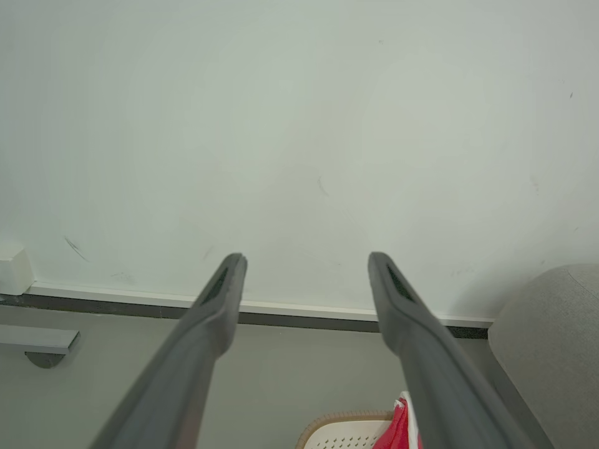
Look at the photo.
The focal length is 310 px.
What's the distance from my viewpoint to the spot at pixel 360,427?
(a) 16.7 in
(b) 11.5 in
(a) 16.7 in
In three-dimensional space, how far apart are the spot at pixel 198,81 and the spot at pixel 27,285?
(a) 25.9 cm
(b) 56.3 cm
(b) 56.3 cm
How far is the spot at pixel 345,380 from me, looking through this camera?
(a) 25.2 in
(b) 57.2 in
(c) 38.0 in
(a) 25.2 in
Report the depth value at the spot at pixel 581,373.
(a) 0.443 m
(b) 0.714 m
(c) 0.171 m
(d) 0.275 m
(a) 0.443 m
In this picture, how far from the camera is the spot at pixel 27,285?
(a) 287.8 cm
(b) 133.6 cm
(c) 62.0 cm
(c) 62.0 cm
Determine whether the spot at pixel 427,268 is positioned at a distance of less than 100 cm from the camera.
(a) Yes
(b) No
(a) Yes
